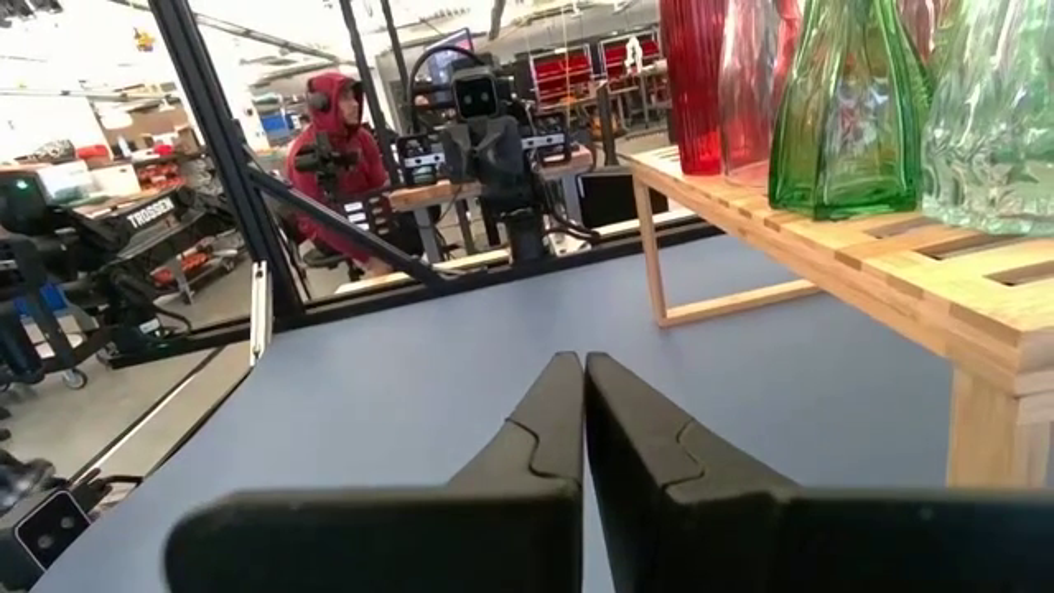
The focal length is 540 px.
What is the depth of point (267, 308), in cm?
71.6
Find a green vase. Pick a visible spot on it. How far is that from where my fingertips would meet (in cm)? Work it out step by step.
Where the fingertips would meet: pixel (577, 383), depth ≈ 10.9 cm
Green vase: pixel (847, 158), depth ≈ 20.9 cm
Ahead = object depth − fingertip depth = 20.9 − 10.9 = 10.0 cm
Right of the fingertips ≈ 11.5 cm
Down from the fingertips ≈ -7.0 cm
Distance = √(ahead² + right² + down²) = √(10.0² + 11.5² + (-7.0)²) = 16.8 cm
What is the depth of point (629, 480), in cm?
7.3
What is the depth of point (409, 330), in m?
0.628
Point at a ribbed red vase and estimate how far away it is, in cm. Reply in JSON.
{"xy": [697, 114], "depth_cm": 31.7}
